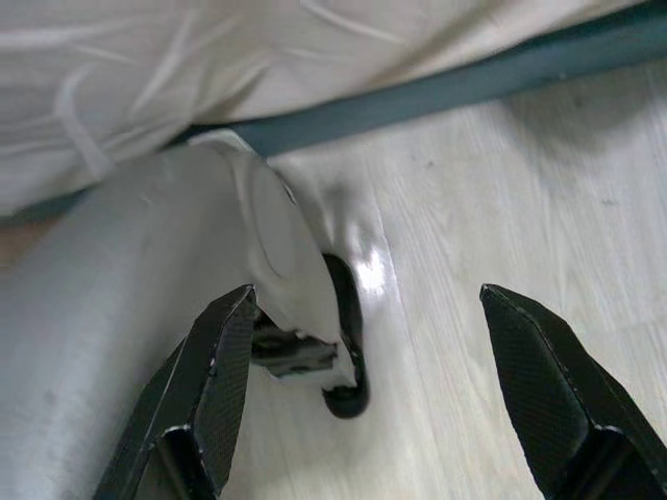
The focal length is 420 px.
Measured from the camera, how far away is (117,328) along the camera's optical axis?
0.106 meters

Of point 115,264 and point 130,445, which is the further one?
point 115,264

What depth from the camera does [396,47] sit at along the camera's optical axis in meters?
0.254

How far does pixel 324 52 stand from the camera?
0.246m

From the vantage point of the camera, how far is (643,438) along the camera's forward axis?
0.215 feet

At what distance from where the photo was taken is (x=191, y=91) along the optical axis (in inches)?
9.12

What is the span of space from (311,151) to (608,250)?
40.6cm

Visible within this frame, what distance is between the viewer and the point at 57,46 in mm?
170

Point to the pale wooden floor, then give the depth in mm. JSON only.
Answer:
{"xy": [499, 188], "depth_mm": 535}

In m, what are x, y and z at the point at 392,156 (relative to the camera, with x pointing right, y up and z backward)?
(0.076, 0.114, -0.531)

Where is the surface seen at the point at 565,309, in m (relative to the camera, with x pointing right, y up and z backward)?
(0.301, -0.082, -0.540)

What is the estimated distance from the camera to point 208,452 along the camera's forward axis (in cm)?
7.3

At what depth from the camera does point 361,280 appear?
538mm

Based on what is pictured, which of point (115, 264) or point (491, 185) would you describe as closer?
point (115, 264)

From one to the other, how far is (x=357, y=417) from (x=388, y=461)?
7.0 centimetres

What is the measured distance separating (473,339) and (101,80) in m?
0.480

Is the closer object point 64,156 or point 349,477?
point 64,156

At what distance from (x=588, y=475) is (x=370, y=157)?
484mm
